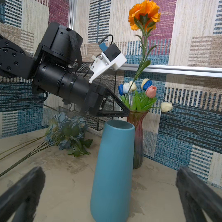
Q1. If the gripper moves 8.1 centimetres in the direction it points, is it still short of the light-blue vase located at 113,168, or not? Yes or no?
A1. yes

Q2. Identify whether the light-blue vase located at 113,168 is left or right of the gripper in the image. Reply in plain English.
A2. To bring the tool in line with the light-blue vase located at 113,168, nudge it right.

